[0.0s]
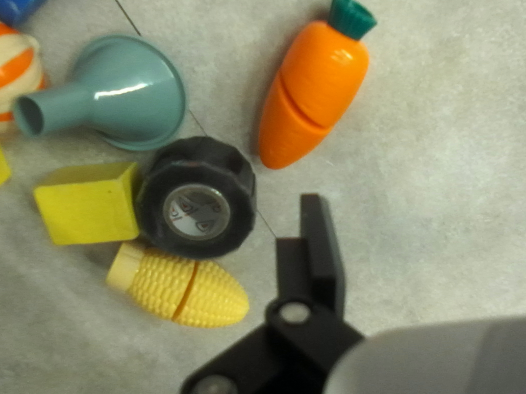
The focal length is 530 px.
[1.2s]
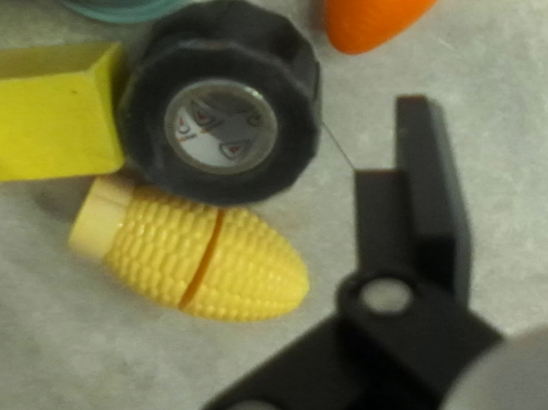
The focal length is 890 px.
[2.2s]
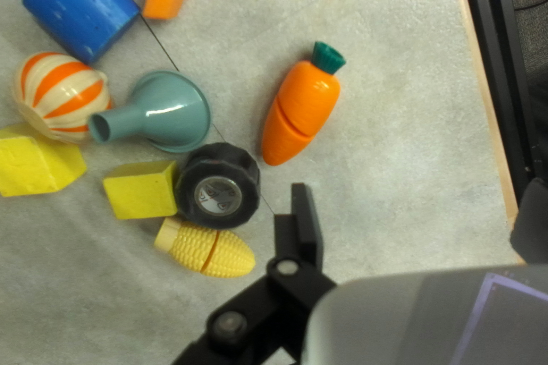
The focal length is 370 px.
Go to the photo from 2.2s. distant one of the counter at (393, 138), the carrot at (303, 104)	counter
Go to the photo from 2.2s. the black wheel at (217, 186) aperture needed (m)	0.05
